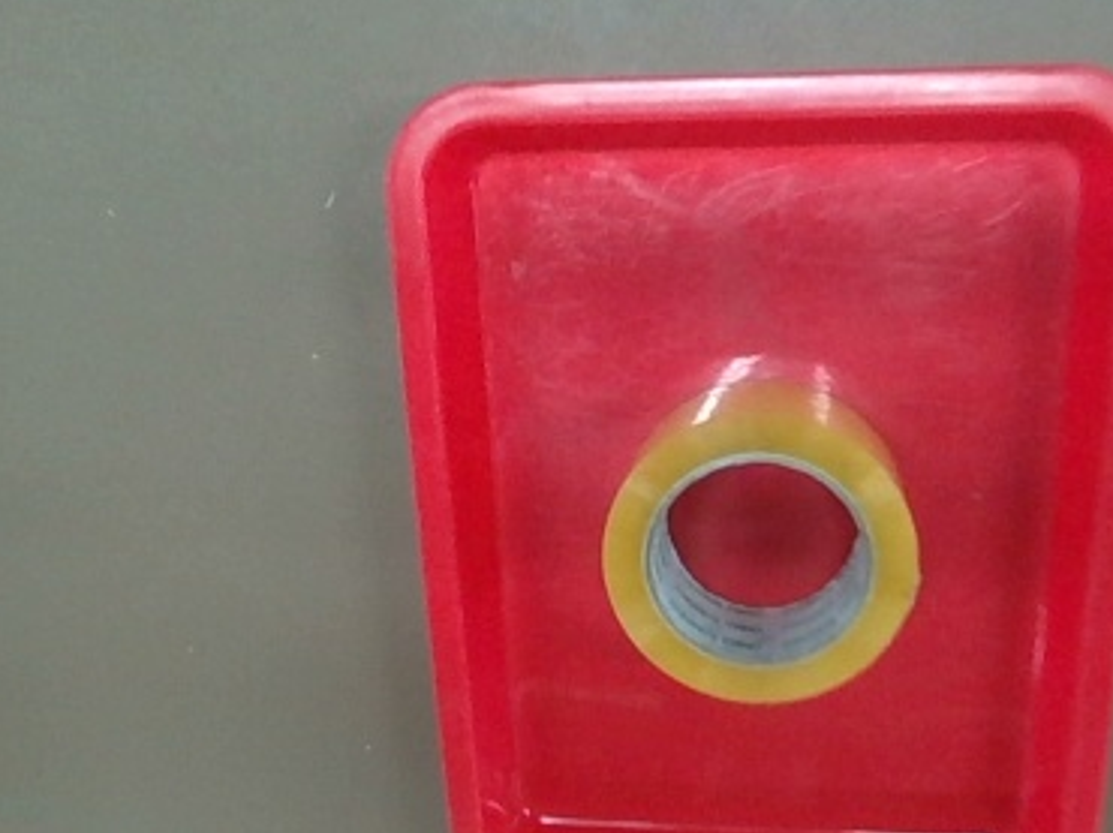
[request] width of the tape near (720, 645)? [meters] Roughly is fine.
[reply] 0.12 meters wide.
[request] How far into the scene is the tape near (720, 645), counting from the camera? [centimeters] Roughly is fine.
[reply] 44 centimeters from the camera.
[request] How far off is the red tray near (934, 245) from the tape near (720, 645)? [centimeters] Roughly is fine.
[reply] My estimate is 17 centimeters.
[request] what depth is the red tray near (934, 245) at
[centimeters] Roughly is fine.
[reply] Around 42 centimeters.
